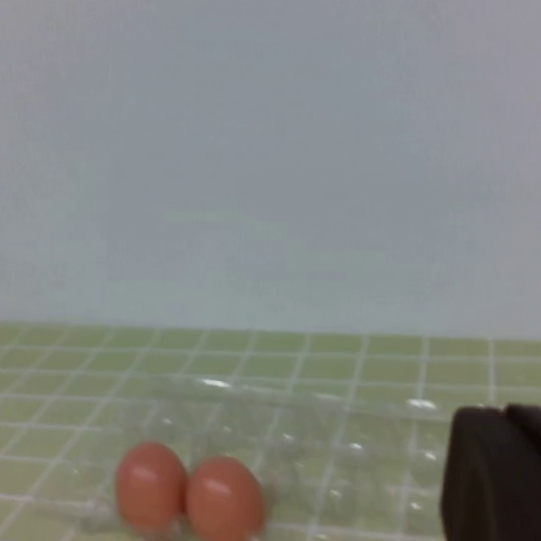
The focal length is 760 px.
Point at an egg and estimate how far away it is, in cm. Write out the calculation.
Position in the image: (151, 487)
Edge pixels: (115, 488), (185, 488)
Span in pixels = 185 - 115 = 70 px
Real span ≈ 4.0 cm
Depth = focal length * real span / span in pixels = 760 * 4.0 / 70 = 43.4 cm
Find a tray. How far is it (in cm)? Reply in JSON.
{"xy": [357, 435], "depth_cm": 50.5}
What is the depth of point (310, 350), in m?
0.62
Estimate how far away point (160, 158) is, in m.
0.63
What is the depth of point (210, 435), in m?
0.52
